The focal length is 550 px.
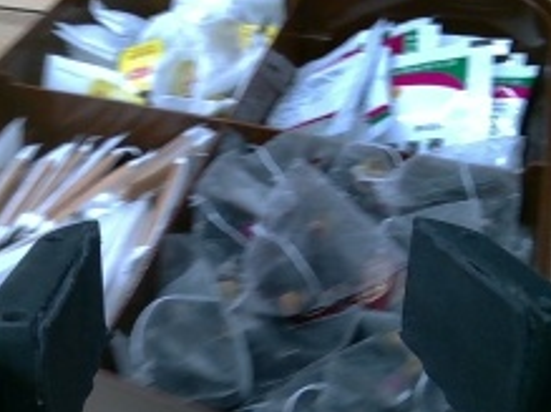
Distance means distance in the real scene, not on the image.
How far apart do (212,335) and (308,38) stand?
212mm

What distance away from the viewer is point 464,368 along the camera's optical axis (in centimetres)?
8.5

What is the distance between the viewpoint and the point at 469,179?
20.8 centimetres

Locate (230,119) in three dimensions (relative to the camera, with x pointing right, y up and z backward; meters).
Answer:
(-0.021, 0.038, -0.243)

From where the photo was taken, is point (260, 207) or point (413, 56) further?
point (413, 56)

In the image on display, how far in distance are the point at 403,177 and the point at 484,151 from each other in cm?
3.4

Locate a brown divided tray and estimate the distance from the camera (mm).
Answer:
(544, 31), 268 mm

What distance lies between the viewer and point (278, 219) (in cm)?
20.3

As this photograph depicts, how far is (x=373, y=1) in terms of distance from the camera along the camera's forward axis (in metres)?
0.32

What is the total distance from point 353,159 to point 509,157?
5.8cm

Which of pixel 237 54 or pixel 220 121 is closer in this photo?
pixel 220 121

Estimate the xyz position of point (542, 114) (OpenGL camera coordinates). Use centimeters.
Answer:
(10.8, 3.7, -23.9)

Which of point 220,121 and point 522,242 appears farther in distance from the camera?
point 220,121

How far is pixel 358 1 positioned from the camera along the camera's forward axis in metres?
0.32

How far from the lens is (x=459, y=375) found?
0.09 m

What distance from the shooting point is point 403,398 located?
16.6cm

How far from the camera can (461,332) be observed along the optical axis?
86mm

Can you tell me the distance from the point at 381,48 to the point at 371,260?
130 mm
